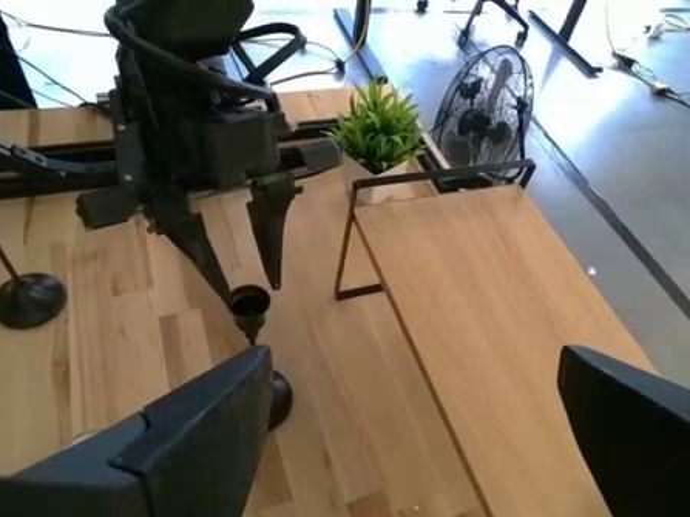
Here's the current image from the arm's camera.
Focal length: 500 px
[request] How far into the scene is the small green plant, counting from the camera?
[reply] 24.1 inches
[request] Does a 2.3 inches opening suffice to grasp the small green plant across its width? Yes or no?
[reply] No
